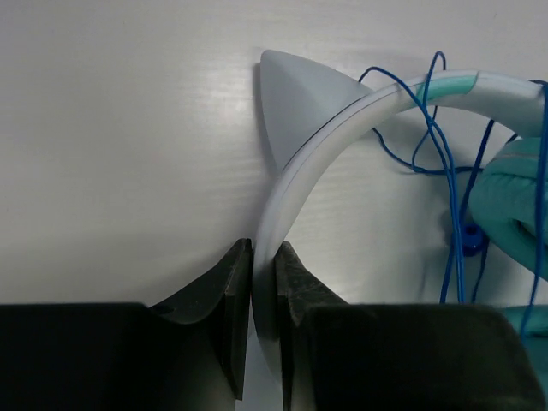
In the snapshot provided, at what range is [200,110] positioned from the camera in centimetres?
14.5

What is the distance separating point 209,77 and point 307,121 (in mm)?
49

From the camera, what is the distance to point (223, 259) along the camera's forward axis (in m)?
0.117

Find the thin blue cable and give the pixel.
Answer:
(451, 197)

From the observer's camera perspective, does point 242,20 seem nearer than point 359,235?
Yes

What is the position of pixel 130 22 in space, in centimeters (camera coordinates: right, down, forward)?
(-6.0, -7.7, 13.5)

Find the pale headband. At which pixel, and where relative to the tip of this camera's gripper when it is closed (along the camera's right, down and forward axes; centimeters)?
(300, 167), offset (1.5, -3.2, -2.5)

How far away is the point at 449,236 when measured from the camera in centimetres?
18.1

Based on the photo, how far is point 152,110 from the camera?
0.140m

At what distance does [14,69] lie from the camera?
0.127 meters

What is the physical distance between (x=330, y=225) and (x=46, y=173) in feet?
0.407

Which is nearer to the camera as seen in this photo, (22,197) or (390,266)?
(22,197)

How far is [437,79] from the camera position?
125 mm

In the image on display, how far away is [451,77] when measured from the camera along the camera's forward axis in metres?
0.125

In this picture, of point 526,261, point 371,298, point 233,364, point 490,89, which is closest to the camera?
point 233,364

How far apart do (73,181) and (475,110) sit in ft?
0.549

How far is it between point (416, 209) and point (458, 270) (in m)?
0.037

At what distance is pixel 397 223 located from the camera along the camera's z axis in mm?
174

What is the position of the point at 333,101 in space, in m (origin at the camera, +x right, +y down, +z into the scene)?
(0.022, -0.043, 0.131)
